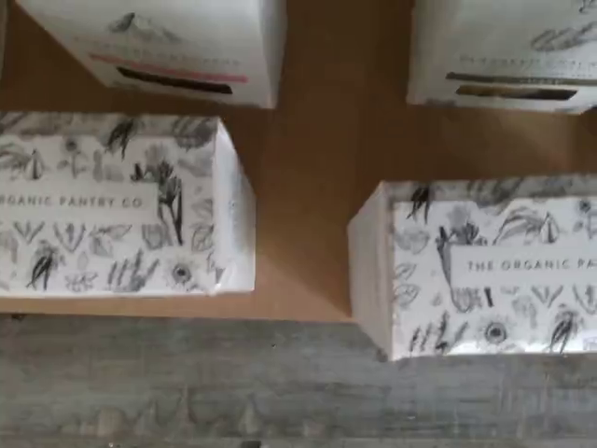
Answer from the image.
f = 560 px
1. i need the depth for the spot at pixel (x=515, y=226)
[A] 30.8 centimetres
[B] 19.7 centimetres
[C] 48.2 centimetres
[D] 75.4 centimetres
[B]
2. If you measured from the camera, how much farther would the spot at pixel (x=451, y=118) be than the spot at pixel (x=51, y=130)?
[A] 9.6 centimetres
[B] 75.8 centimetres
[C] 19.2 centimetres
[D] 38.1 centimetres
[C]
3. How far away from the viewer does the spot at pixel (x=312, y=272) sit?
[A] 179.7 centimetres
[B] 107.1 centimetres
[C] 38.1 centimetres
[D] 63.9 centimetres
[C]
